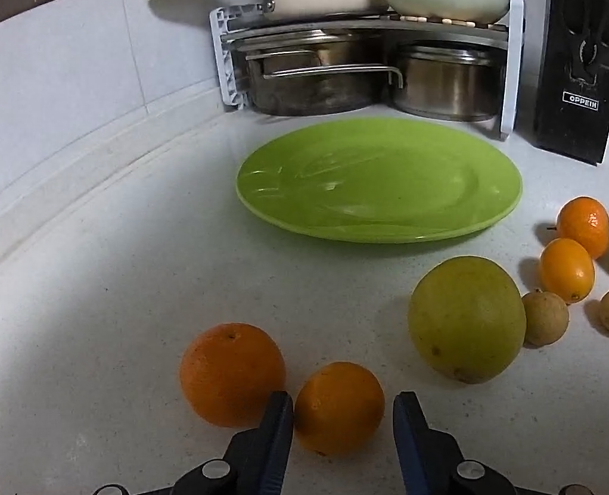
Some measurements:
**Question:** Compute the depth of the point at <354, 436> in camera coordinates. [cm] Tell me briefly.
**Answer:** Along the camera's viewing axis, the point at <354, 436> is 10.8 cm out.

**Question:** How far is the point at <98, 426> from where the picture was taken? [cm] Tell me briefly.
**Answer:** In this image, the depth of the point at <98, 426> is roughly 14.2 cm.

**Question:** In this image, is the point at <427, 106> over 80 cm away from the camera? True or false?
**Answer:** False.

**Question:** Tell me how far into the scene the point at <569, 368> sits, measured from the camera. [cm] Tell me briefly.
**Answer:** Along the camera's viewing axis, the point at <569, 368> is 13.3 cm out.

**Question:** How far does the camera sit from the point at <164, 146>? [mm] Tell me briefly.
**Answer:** The range from the camera to the point at <164, 146> is 460 mm.

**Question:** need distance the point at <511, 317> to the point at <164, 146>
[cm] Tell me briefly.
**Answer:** Between the point at <511, 317> and the point at <164, 146>, the distance is 46.3 cm.

